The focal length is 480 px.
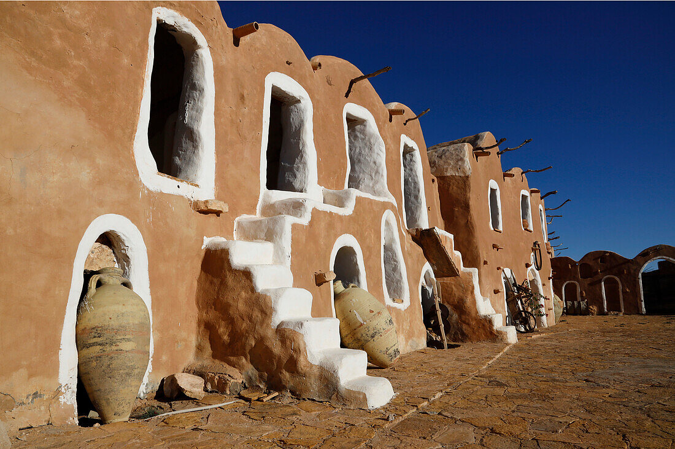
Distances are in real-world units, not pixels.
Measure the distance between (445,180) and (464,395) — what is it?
28.6ft

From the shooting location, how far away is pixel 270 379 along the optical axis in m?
4.71

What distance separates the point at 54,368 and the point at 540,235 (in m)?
19.5

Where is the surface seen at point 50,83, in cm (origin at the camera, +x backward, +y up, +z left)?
(-396, 116, 236)

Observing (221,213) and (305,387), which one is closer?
(305,387)

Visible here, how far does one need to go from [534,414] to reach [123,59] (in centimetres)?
511

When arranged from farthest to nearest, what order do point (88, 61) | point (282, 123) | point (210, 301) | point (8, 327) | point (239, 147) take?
point (282, 123)
point (239, 147)
point (210, 301)
point (88, 61)
point (8, 327)

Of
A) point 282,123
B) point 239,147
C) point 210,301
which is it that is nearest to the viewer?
point 210,301

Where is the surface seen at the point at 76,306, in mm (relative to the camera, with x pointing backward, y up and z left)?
(-3877, -662, 2103)

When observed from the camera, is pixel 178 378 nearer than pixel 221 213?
Yes

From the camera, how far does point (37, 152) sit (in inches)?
148

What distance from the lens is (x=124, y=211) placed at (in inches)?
176

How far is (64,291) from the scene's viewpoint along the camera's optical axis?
3.79m

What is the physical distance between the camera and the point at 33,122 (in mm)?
3760

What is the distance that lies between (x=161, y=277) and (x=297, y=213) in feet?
6.37

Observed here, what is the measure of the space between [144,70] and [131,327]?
2.66m

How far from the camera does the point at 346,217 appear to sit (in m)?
7.06

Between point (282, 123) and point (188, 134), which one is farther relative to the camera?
point (282, 123)

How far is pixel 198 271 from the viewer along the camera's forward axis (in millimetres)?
5289

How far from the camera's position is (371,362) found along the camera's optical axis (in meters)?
6.50

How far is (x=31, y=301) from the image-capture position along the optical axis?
3555 mm

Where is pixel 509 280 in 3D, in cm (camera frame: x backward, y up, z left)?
(-1481, -172, -530)

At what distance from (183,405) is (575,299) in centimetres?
2419
